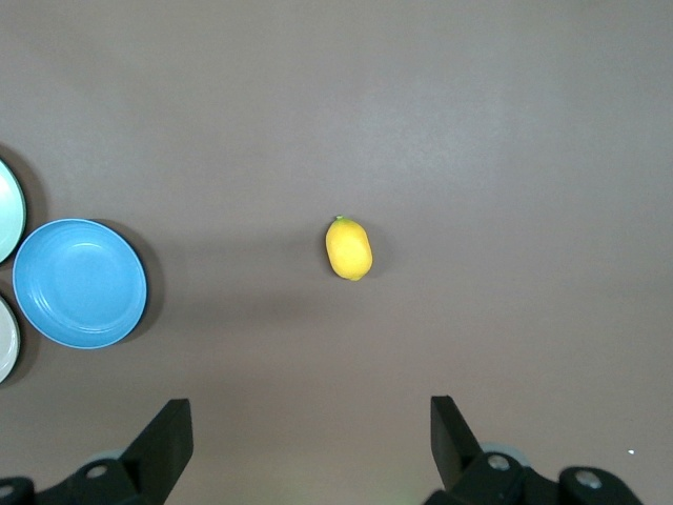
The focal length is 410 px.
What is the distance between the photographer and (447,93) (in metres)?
0.563

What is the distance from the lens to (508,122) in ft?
1.862

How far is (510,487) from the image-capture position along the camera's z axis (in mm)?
94

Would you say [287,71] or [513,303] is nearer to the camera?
[287,71]

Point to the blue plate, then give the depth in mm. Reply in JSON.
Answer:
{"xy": [79, 282], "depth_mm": 617}

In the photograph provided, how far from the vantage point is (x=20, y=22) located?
56.1 centimetres

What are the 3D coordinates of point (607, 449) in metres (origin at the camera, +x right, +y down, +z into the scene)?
(0.433, 0.315, 0.650)

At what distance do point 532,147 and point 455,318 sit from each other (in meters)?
0.270

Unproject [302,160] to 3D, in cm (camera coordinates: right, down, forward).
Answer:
(-5.3, -13.4, 58.4)

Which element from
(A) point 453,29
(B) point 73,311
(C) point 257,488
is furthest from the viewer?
(C) point 257,488

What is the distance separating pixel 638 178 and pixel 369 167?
1.264 feet

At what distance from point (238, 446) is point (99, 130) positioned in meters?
0.533

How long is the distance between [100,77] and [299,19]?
0.961ft

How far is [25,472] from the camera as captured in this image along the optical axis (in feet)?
2.246

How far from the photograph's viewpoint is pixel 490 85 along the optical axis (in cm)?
56.0

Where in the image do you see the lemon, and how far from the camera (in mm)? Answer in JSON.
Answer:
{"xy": [349, 248], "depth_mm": 544}

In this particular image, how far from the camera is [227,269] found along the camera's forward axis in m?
0.615

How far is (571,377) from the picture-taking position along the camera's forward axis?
630 millimetres
